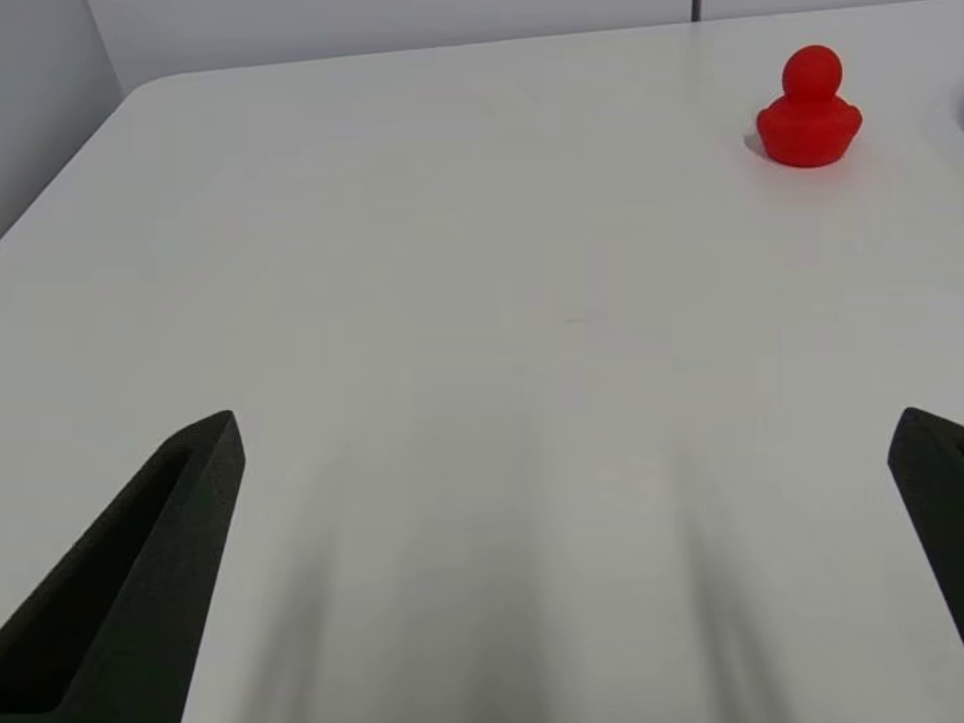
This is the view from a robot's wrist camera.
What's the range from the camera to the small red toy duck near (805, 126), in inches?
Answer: 14.9in
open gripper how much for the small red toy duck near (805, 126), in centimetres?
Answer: 3.6cm
